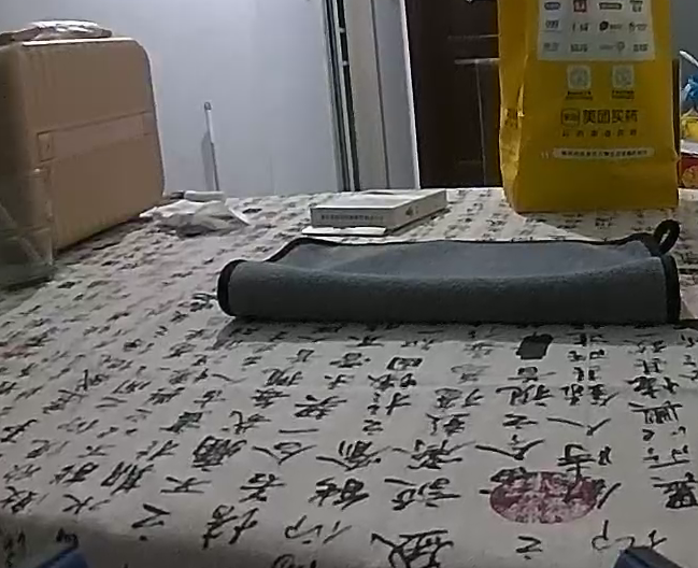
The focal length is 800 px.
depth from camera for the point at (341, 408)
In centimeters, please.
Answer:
37.8 cm.
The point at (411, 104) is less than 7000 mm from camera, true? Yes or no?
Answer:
Yes.
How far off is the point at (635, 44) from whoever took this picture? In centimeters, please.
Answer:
73.5 cm.
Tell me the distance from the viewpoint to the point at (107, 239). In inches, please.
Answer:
35.2 in.
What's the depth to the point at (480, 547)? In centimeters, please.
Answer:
25.3 cm.
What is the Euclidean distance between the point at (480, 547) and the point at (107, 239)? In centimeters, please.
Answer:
73.0 cm.
